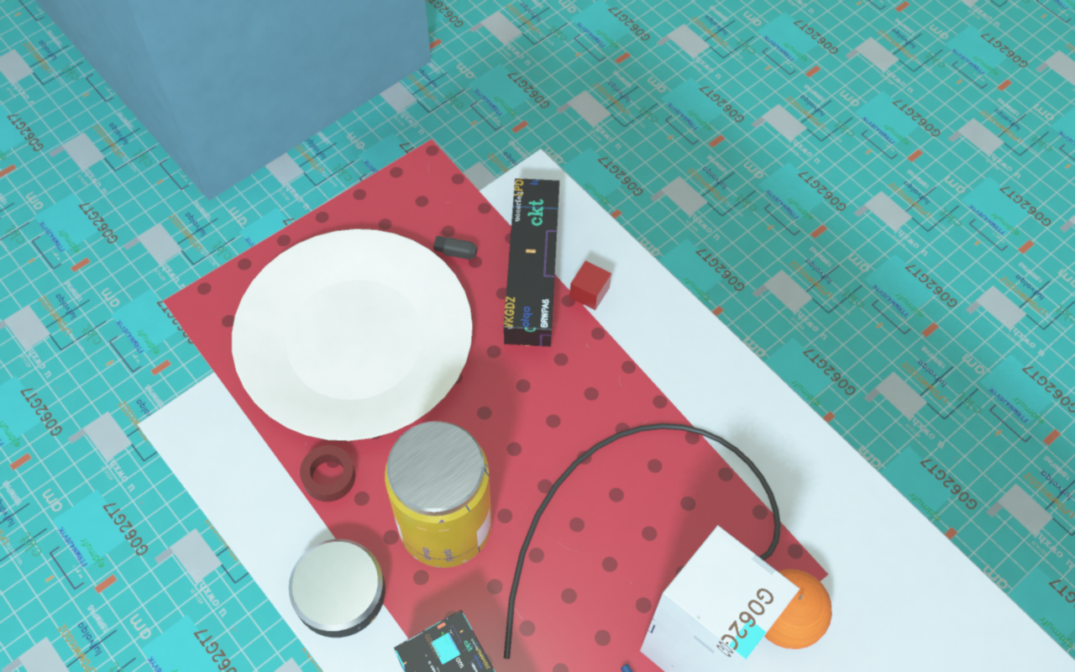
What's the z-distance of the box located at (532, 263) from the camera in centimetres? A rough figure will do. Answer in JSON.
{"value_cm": 123}
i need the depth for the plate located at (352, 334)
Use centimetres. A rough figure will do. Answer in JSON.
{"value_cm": 122}
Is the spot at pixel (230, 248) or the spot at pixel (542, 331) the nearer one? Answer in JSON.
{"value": "spot at pixel (542, 331)"}
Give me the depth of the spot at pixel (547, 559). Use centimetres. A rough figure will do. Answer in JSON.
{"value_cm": 112}
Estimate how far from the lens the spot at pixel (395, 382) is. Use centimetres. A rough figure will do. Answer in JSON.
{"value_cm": 120}
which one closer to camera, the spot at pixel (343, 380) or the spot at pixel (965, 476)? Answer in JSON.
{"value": "spot at pixel (343, 380)"}
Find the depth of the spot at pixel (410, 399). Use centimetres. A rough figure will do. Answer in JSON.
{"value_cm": 118}
